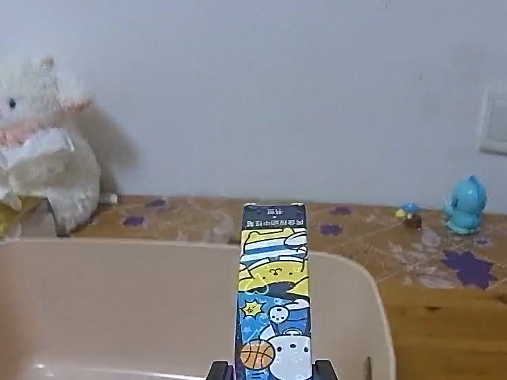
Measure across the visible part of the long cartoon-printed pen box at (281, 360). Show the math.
Actual size ~ 2.0 cm
Edge pixels: (234, 360), (313, 360)
Apparent size = 313 - 234 = 79 px
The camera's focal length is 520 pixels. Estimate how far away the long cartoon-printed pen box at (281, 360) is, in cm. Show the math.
Distance = focal length * actual size / apparent size = 520 * 2.0 / 79 = 13.2 cm
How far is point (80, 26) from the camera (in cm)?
60.3
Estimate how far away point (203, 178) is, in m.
0.697
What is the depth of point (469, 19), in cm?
55.4
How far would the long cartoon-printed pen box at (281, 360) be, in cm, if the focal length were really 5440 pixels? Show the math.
Distance = focal length * actual size / apparent size = 5440 * 2.0 / 79 = 137.7 cm
